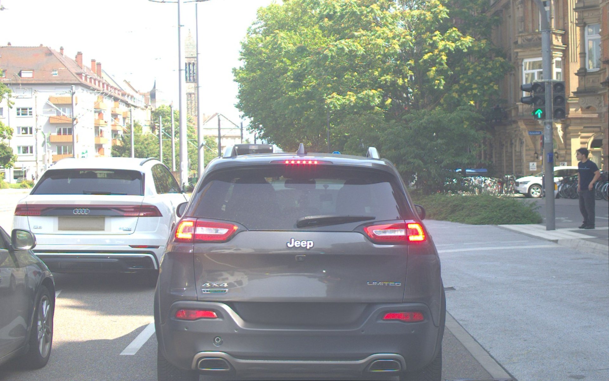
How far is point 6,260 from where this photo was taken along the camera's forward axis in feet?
23.6

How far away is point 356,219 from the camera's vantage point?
6.41 m

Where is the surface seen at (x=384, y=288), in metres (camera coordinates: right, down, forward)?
(0.48, 0.59, 6.32)

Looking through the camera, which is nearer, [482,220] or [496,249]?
[496,249]

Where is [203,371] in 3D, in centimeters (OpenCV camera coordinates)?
(-58, 108, 640)

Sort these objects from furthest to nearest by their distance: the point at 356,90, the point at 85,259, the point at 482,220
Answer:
the point at 356,90 > the point at 482,220 > the point at 85,259

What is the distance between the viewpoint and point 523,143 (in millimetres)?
65727

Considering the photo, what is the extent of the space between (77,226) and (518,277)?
5.85 m

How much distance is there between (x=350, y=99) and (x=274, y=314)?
5590 centimetres

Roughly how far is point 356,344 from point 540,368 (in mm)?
2699

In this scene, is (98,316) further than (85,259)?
No

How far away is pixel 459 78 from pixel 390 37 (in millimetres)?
5237

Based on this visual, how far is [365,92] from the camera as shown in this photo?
2562 inches

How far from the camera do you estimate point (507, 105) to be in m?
69.5

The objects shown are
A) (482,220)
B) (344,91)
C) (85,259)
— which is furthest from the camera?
(344,91)

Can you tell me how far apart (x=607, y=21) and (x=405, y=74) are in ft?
55.7

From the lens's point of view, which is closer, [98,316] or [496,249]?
[98,316]

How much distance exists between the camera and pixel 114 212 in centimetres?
1300

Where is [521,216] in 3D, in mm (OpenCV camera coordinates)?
(5383, 729, 26718)

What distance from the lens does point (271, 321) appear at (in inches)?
245

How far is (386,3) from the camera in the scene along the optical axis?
238 ft

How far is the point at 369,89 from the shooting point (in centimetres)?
6502

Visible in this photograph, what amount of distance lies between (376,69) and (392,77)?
29.9 feet
